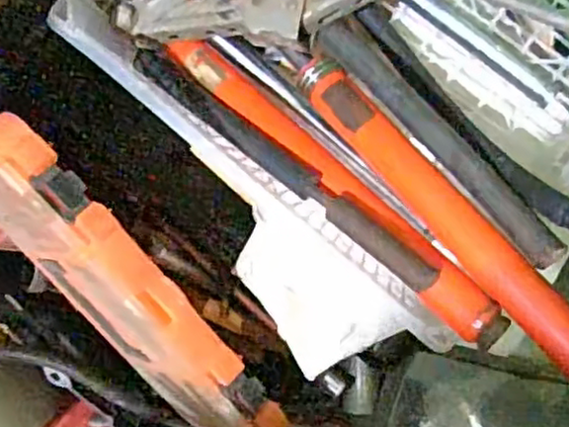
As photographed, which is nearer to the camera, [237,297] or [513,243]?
[513,243]

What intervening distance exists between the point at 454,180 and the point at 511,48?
0.176m

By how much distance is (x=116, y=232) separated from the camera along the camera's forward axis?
591 millimetres

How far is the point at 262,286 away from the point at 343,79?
0.802ft

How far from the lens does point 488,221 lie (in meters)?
0.516

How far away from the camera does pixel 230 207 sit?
76.7 cm

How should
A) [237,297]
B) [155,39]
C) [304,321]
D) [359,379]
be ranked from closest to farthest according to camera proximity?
[155,39], [304,321], [237,297], [359,379]

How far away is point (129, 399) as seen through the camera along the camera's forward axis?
2.495 ft

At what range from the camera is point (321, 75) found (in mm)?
574

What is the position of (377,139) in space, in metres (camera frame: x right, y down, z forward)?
(0.076, -0.060, 0.550)

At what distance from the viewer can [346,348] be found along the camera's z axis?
2.189ft

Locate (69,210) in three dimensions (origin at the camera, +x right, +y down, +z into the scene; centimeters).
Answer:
(-17.5, -0.3, 57.8)

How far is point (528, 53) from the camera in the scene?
625 millimetres

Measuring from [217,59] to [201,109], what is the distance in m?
0.051

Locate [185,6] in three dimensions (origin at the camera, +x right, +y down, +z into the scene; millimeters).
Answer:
(-86, -180, 601)

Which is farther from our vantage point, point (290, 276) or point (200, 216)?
point (200, 216)

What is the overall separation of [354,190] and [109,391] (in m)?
0.382

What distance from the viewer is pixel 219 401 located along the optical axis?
649 millimetres

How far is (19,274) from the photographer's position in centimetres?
79.0

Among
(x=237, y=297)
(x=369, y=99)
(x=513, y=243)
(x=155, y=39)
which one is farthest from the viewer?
(x=237, y=297)

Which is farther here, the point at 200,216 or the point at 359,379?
the point at 359,379

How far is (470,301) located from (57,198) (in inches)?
13.32

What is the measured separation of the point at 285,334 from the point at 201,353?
9.5cm
